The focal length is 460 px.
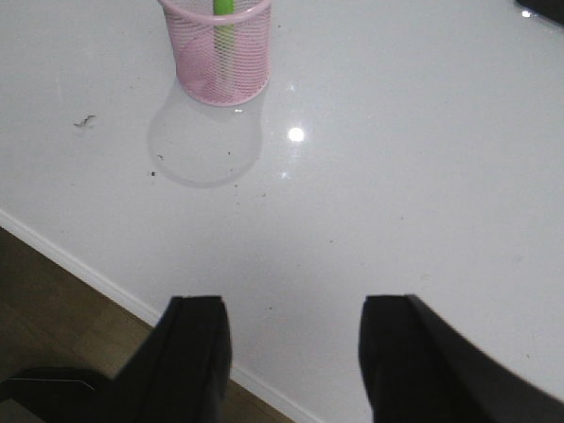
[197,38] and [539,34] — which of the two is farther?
[539,34]

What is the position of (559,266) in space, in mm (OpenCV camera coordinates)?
(209, 41, 354)

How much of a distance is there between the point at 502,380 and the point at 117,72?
1.303 feet

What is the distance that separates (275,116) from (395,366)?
0.32 meters

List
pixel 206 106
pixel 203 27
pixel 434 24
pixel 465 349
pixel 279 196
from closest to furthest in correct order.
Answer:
pixel 465 349 → pixel 203 27 → pixel 279 196 → pixel 206 106 → pixel 434 24

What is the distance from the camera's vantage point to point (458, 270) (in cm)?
34.8

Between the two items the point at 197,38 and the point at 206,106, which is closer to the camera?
the point at 197,38

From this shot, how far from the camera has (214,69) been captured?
0.35m

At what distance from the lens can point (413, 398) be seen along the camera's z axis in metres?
0.08

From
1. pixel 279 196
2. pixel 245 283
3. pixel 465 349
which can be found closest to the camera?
pixel 465 349

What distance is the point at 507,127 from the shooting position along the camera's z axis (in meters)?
0.40

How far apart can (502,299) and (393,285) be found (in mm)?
79

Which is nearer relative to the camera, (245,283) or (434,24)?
(245,283)

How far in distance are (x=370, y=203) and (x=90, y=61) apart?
0.879 feet

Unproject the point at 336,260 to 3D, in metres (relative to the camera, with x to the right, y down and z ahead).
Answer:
(0.040, 0.036, 0.346)

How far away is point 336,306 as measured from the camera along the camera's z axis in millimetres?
332

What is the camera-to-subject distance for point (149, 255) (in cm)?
33.9

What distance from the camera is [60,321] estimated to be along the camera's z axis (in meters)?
1.02

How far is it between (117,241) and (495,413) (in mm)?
310

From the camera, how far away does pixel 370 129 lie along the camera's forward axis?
0.39 m

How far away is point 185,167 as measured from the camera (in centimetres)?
36.9

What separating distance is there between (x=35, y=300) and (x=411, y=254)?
3.127ft

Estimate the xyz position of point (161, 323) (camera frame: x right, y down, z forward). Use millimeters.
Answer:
(-26, 24, 103)
